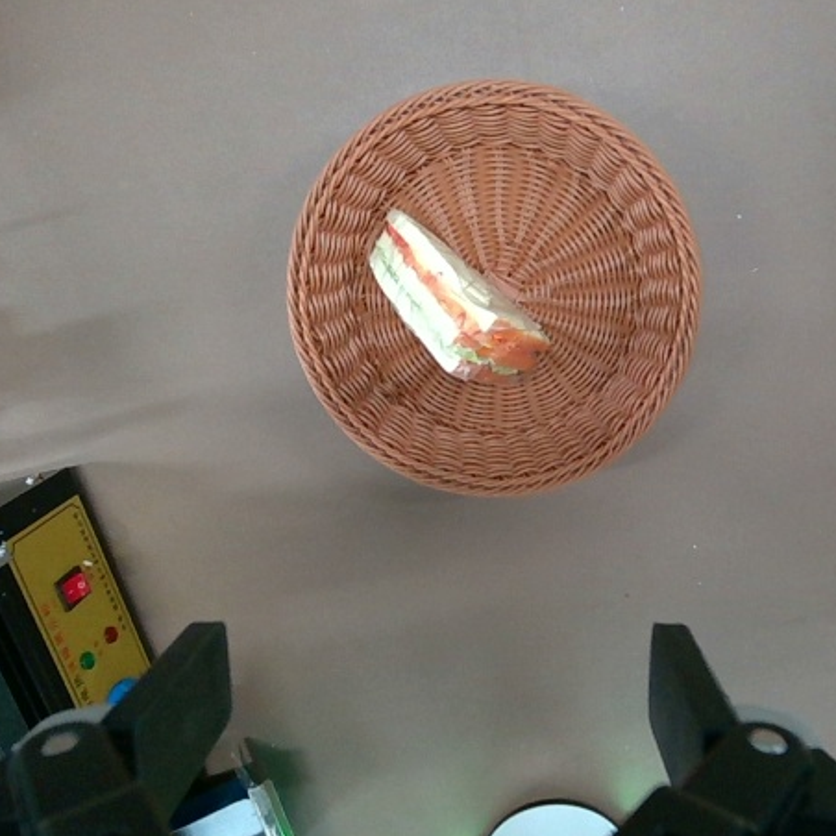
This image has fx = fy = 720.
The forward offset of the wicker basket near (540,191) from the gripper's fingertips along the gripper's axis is 395mm.
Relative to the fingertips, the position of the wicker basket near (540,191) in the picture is higher.
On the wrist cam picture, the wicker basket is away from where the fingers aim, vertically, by 147mm up.
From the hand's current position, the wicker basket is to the right.
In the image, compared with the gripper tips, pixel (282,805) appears lower.
